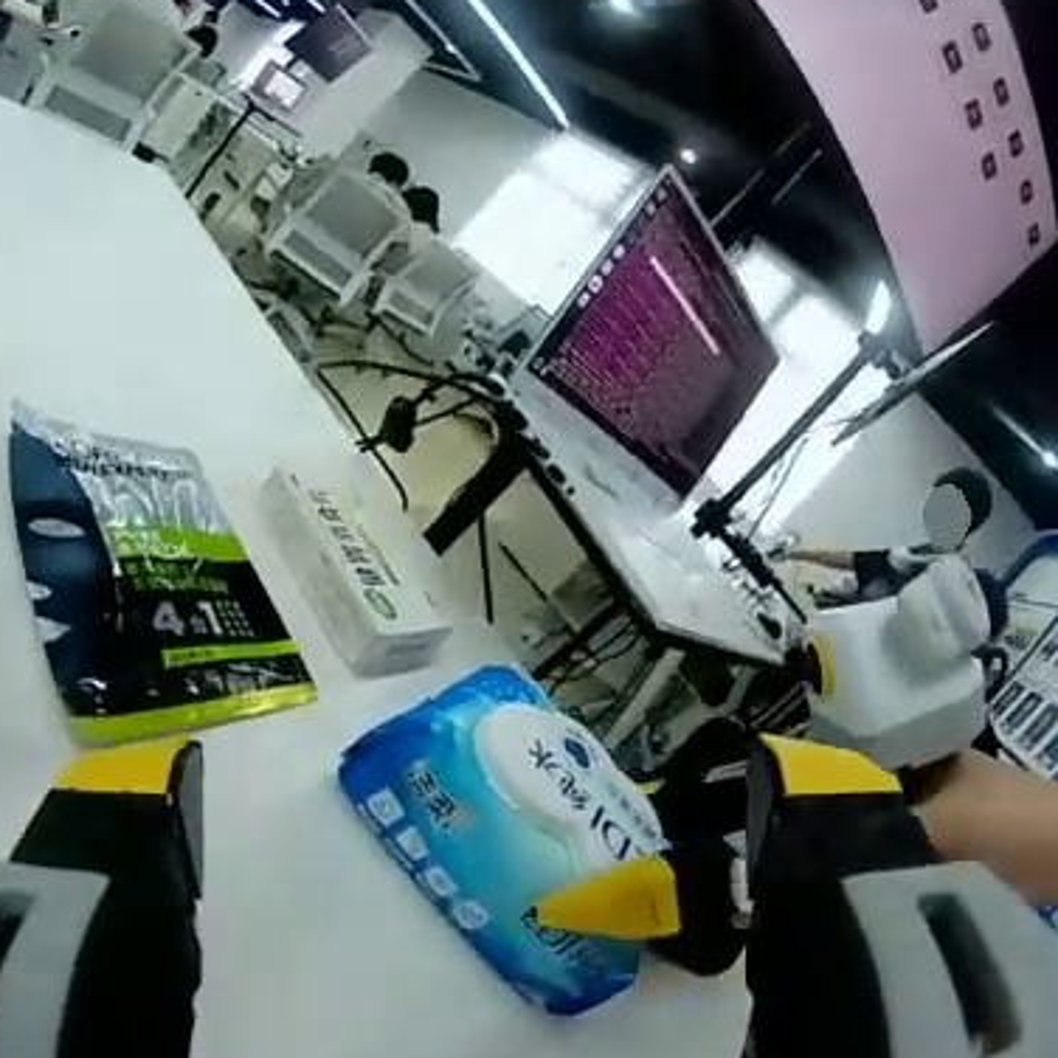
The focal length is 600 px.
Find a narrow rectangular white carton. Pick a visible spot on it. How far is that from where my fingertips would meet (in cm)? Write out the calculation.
Where the fingertips would meet: at (454, 716), depth ≈ 12.4 cm
Narrow rectangular white carton: at (355, 569), depth ≈ 29.3 cm
Ahead = object depth − fingertip depth = 29.3 − 12.4 = 16.9 cm
Right of the fingertips ≈ -5.3 cm
Down from the fingertips ≈ -0.9 cm
Distance = √(ahead² + right² + down²) = √(16.9² + (-5.3)² + (-0.9)²) = 17.7 cm
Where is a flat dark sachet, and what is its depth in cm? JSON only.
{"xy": [150, 578], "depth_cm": 21.7}
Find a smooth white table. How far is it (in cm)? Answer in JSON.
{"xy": [66, 310], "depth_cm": 31.2}
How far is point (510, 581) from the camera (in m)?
2.590
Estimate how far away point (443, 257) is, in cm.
328.1
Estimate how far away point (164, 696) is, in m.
0.182
